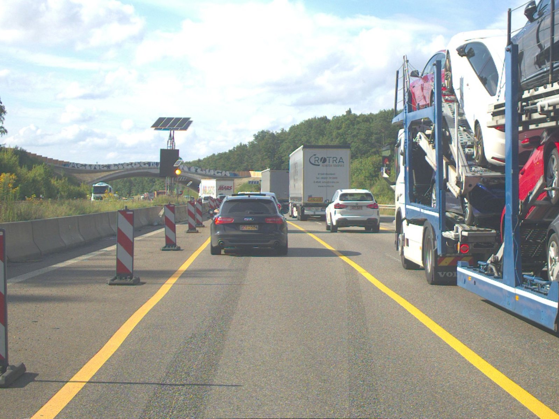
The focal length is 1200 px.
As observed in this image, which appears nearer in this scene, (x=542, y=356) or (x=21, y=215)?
(x=542, y=356)

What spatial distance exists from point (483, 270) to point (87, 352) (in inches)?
248

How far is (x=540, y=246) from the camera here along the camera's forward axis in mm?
14180

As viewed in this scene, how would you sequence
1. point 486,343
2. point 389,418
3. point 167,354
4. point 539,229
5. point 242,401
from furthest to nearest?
point 539,229, point 486,343, point 167,354, point 242,401, point 389,418

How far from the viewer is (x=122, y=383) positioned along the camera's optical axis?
31.3 ft

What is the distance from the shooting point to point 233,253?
2826cm

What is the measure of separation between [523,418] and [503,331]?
15.8 feet

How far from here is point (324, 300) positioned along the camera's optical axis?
16858 millimetres

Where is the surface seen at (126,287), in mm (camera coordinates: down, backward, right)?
(1220, -18775, -2395)

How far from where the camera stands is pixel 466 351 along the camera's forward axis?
11643 mm

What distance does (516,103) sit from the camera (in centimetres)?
1396

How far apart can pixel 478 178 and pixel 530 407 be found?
826cm

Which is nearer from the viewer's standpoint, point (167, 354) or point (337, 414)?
point (337, 414)

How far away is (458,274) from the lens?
18.5m

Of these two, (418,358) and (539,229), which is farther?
(539,229)

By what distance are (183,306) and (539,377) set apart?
21.9 feet

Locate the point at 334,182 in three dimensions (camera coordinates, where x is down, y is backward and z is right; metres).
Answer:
(-1.40, -63.18, 2.92)

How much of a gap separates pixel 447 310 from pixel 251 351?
189 inches

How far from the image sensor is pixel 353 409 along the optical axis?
8496 mm

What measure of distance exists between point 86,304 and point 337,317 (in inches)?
141

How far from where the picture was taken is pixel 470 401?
8.87 meters

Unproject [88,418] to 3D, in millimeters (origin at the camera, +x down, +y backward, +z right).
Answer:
(1404, -8094, -1289)

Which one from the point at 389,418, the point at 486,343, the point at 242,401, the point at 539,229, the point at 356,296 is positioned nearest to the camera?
the point at 389,418
